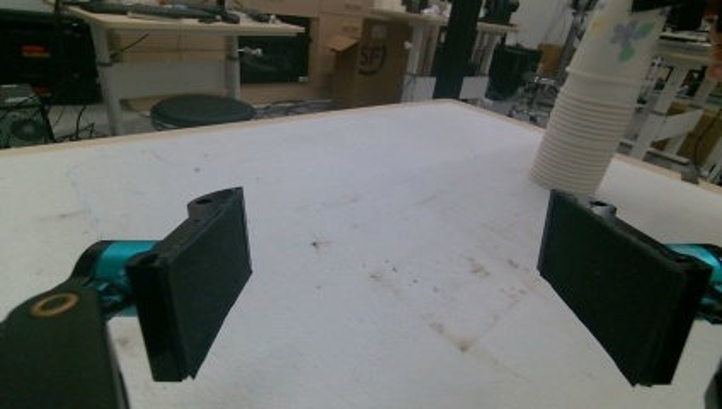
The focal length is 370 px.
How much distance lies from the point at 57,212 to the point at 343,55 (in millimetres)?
2532

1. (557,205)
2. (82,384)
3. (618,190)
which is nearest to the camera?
(82,384)

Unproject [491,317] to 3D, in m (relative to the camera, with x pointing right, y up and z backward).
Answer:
(0.078, -0.069, -0.219)

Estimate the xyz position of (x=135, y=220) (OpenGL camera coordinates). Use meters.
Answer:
(-0.158, -0.013, -0.259)

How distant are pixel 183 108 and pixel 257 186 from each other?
964 millimetres

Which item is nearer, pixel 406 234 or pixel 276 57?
pixel 406 234

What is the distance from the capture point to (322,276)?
23.2 centimetres

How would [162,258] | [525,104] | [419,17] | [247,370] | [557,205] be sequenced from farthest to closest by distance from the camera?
[525,104] → [419,17] → [247,370] → [557,205] → [162,258]

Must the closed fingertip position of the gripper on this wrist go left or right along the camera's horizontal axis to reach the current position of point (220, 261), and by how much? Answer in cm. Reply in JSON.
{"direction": "left", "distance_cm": 4.2}

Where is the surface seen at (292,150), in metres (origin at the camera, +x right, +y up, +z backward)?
(-0.074, 0.057, -0.405)

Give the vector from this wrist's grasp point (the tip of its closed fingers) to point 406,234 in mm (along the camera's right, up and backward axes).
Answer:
(25, -18, -174)

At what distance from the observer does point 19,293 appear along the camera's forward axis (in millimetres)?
190

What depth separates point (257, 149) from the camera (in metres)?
0.399

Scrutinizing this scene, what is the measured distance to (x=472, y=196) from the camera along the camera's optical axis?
362 millimetres

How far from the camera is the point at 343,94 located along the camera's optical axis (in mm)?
2647

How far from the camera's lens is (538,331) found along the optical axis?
0.701 ft

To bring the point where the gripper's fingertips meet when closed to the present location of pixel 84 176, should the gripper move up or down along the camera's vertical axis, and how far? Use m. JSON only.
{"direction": "up", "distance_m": 0.028}

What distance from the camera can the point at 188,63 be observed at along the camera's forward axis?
1.743 m

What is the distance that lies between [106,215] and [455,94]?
1.412m

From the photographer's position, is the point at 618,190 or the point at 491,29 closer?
the point at 618,190

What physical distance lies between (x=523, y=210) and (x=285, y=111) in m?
2.378

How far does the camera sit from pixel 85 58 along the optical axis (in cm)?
198.1

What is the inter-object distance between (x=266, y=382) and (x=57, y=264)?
0.148m

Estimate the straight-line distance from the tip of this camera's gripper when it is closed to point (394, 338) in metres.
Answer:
0.106

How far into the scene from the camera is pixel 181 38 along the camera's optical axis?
1.831 metres

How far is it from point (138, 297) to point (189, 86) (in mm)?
1981

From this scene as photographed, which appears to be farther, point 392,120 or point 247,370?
point 392,120
